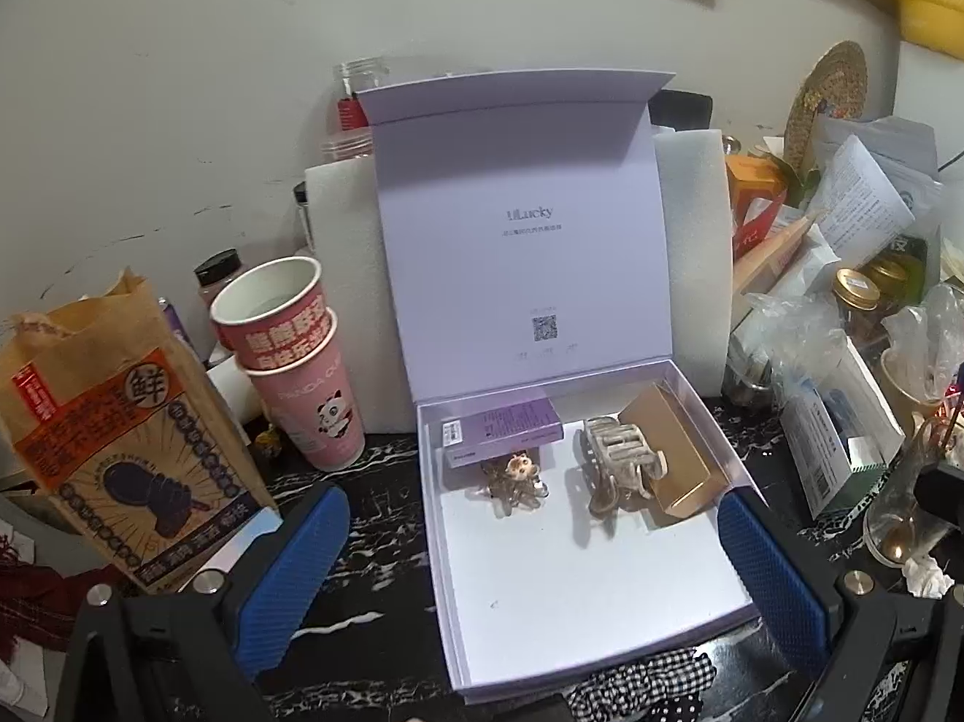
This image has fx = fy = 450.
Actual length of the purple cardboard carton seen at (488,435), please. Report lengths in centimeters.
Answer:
The true length of the purple cardboard carton seen at (488,435), not its pixel size, is 9.0 centimeters.
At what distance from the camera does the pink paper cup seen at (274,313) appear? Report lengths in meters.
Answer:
The camera is separated from the pink paper cup seen at (274,313) by 0.253 meters.
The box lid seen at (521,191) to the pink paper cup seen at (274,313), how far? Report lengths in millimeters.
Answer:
The actual distance between the box lid seen at (521,191) and the pink paper cup seen at (274,313) is close to 200 millimeters.
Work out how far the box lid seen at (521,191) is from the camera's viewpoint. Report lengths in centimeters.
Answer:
In camera coordinates, the box lid seen at (521,191) has a depth of 32.6 centimeters.
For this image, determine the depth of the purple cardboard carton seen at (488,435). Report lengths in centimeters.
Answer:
The camera sees the purple cardboard carton seen at (488,435) at a depth of 33.5 centimeters.
